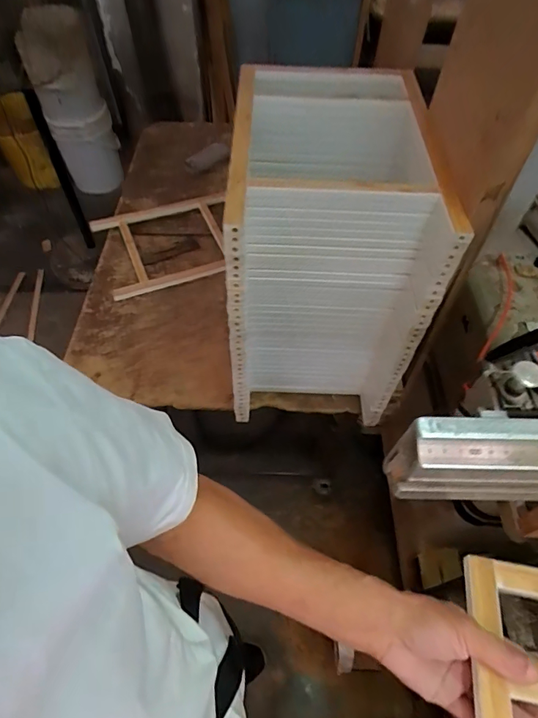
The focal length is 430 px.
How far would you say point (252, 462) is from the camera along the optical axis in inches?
59.69

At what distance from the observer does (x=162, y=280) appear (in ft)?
3.73

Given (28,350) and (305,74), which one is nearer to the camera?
(28,350)

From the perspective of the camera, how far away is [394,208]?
554 millimetres

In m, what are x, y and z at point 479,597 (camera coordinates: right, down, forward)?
(0.192, 0.219, 0.398)

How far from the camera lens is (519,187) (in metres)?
0.72

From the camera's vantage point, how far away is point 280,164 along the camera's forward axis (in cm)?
77.5

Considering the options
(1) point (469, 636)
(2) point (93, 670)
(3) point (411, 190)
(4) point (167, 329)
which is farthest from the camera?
(4) point (167, 329)

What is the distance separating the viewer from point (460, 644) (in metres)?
0.36

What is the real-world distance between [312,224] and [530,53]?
0.28 meters

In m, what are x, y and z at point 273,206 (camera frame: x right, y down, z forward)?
(0.006, -0.197, 0.561)

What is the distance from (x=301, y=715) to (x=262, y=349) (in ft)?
3.65

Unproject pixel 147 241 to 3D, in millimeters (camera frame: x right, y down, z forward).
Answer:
(-362, -350, 1291)

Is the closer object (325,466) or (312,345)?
(312,345)

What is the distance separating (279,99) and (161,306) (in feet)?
1.92

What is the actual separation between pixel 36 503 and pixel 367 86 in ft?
2.58

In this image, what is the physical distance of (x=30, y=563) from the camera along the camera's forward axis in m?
0.18

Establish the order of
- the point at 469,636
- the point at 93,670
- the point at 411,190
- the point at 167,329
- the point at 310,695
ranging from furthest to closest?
the point at 310,695 → the point at 167,329 → the point at 411,190 → the point at 469,636 → the point at 93,670

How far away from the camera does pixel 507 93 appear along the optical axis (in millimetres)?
423

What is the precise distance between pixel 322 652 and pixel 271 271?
1239mm

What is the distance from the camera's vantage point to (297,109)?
2.309 feet

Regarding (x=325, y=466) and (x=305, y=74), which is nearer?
(x=305, y=74)

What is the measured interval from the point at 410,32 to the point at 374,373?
0.59m
